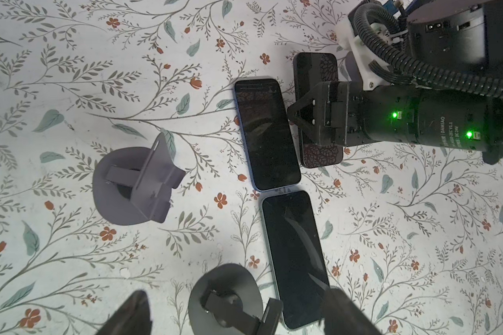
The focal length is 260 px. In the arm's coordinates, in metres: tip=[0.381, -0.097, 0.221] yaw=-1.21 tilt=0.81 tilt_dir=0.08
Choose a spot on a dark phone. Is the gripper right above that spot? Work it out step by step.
Dark phone: pixel (316, 156)
Where the gripper would land: (182, 262)
Gap right in the image ≈ 0.175 m
Gap up in the image ≈ 0.126 m
Image right, in the arm's axes = (cos(yaw), sin(yaw)) = (cos(-1.21), sin(-1.21)) = (0.353, -0.936)
Image up, in the arm's axes = (-sin(yaw), cos(yaw)) = (0.936, 0.353)
Move = gap right × image right + gap up × image up = 0.175 × (0.353, -0.936) + 0.126 × (0.936, 0.353) = (0.180, -0.119) m
Goal = tip + move = (0.381, -0.097) + (0.180, -0.119) = (0.561, -0.216) m
Length of the move = √(0.180² + (-0.119)²) = 0.216 m
Lined up (within 0.02 m)? 0.216 ≥ 0.02, so no
